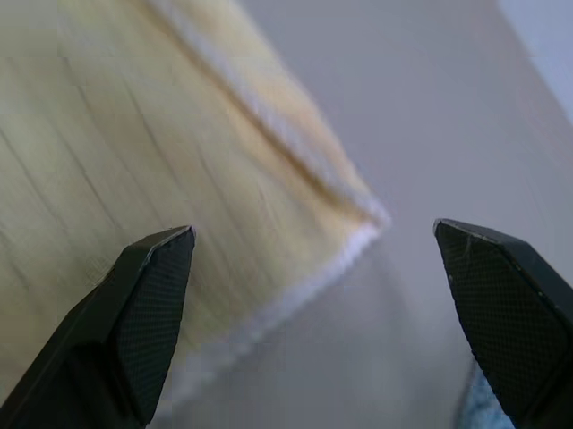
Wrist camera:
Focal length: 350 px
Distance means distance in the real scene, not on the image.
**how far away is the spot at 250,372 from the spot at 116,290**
about 0.054 metres

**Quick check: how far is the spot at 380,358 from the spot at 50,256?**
about 0.124 metres

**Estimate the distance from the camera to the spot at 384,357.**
about 0.146 metres

